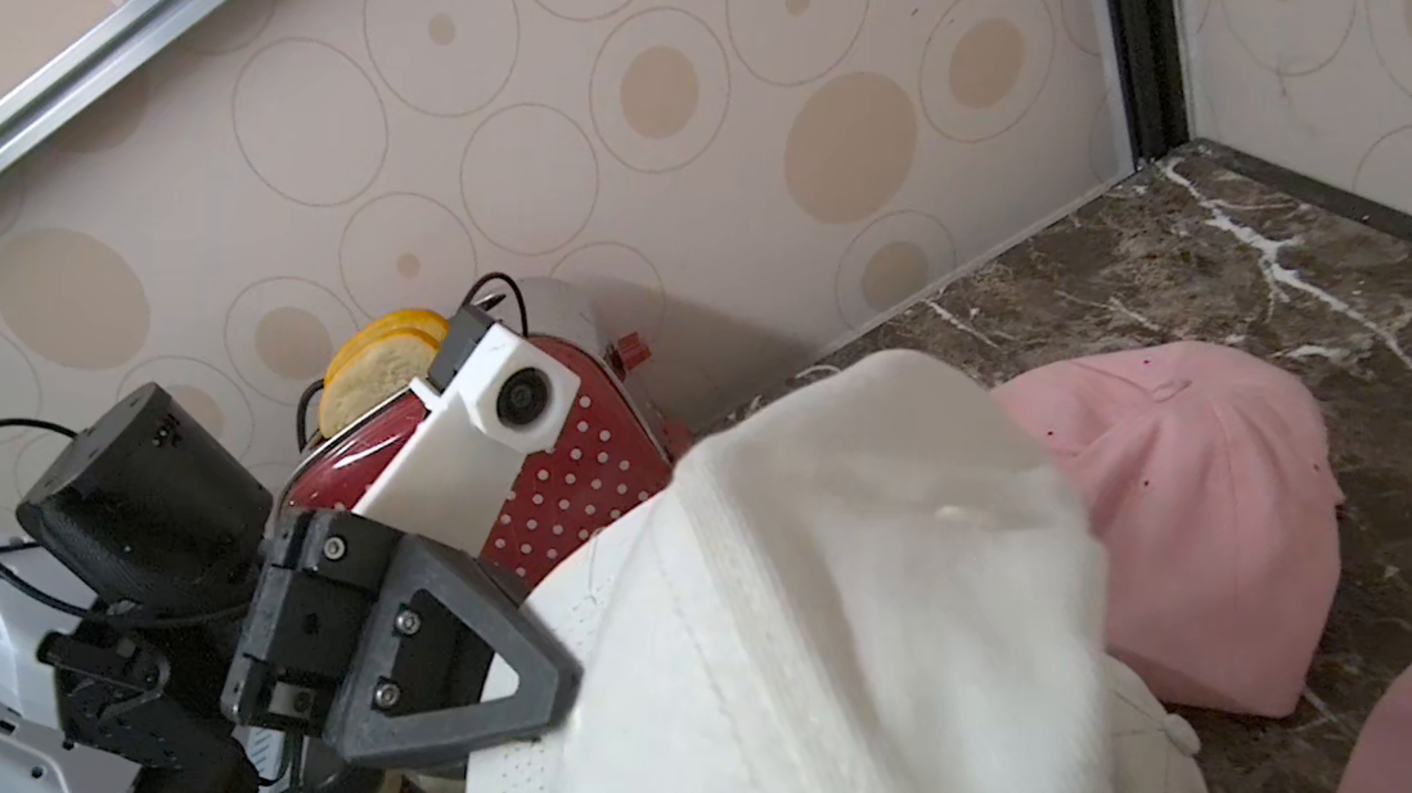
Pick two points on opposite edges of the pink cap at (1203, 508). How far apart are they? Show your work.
Actual size ≈ 16.7 cm
Endpoints: (1133, 351), (1293, 707)
Size in pixels = sqrt((1293 - 1133)^2 + (707 - 351)^2) = 390 px
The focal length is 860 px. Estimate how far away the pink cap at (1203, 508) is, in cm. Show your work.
Distance from the camera = focal length * actual size / size in pixels = 860 * 16.7 / 390 = 36.8 cm
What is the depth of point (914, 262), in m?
0.729
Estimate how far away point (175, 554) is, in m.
0.307
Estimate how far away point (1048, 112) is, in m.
0.676
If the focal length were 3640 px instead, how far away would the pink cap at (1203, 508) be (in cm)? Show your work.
Distance from the camera = focal length * actual size / size in pixels = 3640 * 16.7 / 390 = 155.9 cm
